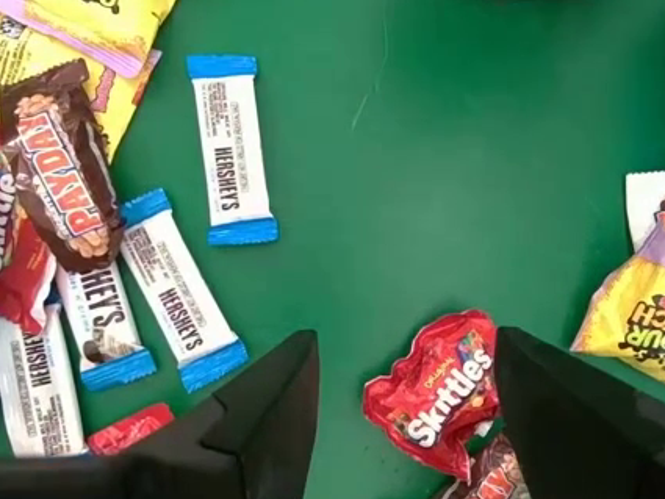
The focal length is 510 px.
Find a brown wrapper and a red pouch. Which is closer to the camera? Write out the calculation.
Brown wrapper: pixel (52, 140), depth: about 21.8 cm
Red pouch: pixel (431, 401), depth: about 24.1 cm
Comparison: 21.8 < 24.1
Closer to the camera: brown wrapper
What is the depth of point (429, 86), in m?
0.268
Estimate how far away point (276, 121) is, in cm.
26.0
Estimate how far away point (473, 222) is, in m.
0.267
